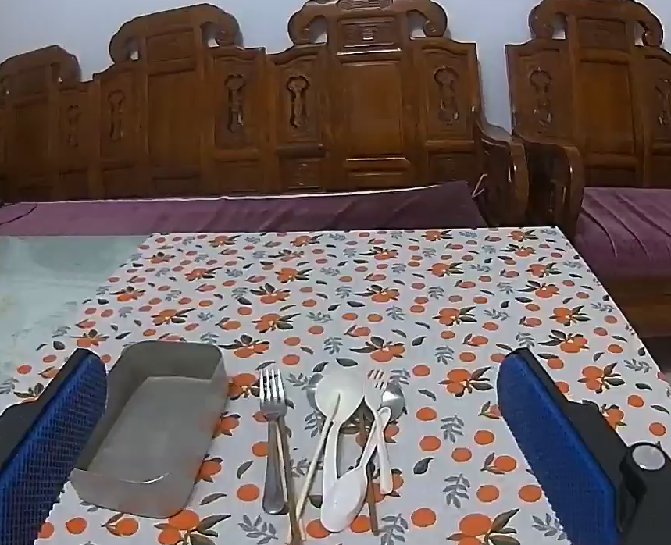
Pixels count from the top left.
What's the camera's distance to the small white fork near (385, 463) in mm?
421

Depth-wise, point (662, 88) or point (1, 471): which comes first?
point (1, 471)

Depth to point (45, 186), please. I need it in mm.
1704

What distance separates point (494, 337) from the camera in mm?
596

I want to know how far point (616, 264) is from the camera. I need it in mm.
952

distance camera point (329, 53)
I need it in mm.
1458

I want to know how far point (377, 130) is from the camera. I need it in mm.
1491

